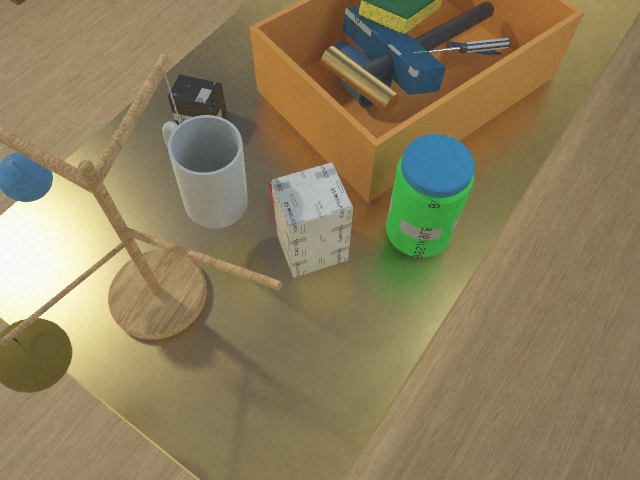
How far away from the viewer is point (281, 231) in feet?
2.294

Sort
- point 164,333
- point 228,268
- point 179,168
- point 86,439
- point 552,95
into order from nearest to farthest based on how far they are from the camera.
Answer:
point 228,268
point 179,168
point 164,333
point 552,95
point 86,439

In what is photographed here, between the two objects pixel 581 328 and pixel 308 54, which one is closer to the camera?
pixel 308 54

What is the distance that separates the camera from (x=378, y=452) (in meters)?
1.389

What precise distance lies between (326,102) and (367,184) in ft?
0.386

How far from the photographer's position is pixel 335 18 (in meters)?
0.869

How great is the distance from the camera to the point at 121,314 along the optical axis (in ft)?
2.253

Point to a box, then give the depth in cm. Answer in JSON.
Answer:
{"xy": [312, 218], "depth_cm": 62.3}

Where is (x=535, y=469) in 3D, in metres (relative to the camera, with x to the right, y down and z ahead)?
(0.511, 0.544, 1.371)

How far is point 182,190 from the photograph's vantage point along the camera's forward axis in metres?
0.623

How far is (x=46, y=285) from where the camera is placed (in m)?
0.721

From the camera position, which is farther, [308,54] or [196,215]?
[308,54]

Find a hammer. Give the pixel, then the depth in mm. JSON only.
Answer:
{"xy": [386, 64], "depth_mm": 741}

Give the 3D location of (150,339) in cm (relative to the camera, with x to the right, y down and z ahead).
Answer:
(-20.0, 11.7, 68.2)

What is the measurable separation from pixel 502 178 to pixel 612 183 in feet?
3.863

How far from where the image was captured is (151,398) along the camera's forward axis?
0.652 meters

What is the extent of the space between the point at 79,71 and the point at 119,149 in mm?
1714

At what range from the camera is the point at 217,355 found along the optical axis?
677 millimetres

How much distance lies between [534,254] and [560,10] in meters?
0.959
